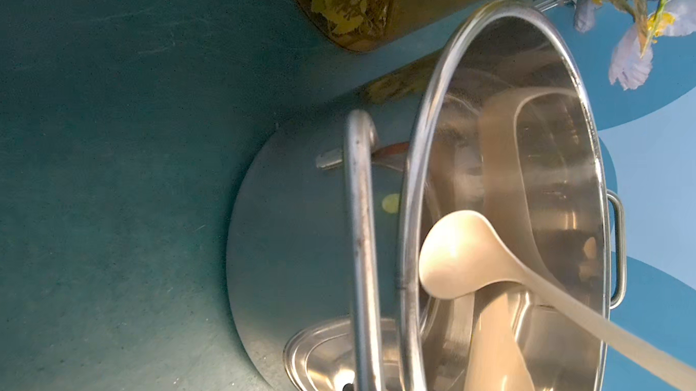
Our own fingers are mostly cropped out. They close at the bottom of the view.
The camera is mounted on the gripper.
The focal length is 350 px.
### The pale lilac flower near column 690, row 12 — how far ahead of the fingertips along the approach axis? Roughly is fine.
about 17 centimetres

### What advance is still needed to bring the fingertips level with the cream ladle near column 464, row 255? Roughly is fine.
about 18 centimetres

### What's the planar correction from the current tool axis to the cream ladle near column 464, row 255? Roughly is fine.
7 centimetres to the right, 9 centimetres down

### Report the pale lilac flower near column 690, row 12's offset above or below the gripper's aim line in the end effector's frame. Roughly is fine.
9 centimetres up

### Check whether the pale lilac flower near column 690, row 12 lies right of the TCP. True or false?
true

